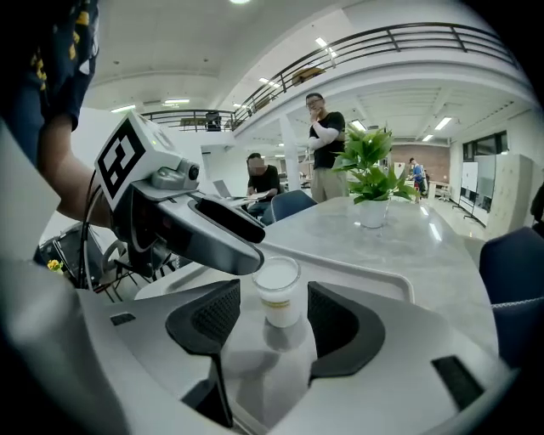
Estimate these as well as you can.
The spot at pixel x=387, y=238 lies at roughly 12 in from the camera.
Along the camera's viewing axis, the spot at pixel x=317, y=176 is 51 in out.
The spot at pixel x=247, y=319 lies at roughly 7 in from the camera.
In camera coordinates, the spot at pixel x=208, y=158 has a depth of 184 in.
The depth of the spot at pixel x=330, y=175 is 47 in.
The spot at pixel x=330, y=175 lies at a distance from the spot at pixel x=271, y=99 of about 136 in.
